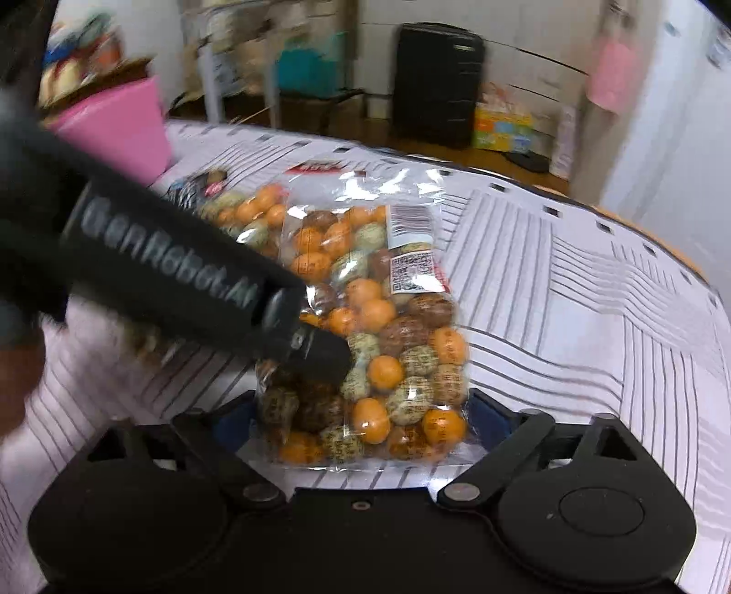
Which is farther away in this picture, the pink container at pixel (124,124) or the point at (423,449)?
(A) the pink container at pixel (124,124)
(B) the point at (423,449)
(A) the pink container at pixel (124,124)

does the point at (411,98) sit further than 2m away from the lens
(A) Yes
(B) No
(B) No

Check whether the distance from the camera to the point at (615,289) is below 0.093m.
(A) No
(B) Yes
(A) No

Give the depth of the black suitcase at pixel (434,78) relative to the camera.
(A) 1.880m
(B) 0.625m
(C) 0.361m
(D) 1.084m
(D) 1.084m

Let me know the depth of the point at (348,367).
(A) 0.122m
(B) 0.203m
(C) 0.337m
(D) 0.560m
(A) 0.122m

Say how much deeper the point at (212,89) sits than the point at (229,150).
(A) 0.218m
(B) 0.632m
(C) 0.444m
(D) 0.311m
(C) 0.444m

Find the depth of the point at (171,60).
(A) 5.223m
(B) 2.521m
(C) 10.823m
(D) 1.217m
(D) 1.217m

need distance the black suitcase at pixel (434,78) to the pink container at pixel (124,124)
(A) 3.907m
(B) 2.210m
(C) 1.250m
(C) 1.250m

